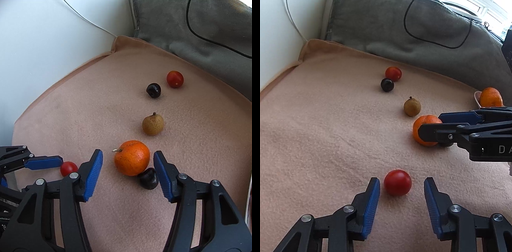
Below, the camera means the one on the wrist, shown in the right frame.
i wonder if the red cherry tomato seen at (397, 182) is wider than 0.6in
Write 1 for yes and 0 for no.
1
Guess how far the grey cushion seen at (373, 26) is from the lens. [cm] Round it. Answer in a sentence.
Measured from the camera, the grey cushion seen at (373, 26) is 26cm away.
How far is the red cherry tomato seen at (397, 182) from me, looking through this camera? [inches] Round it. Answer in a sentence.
In camera coordinates, the red cherry tomato seen at (397, 182) has a depth of 5in.
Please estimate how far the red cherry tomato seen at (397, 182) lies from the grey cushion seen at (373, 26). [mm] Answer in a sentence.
The distance of the red cherry tomato seen at (397, 182) from the grey cushion seen at (373, 26) is about 344mm.
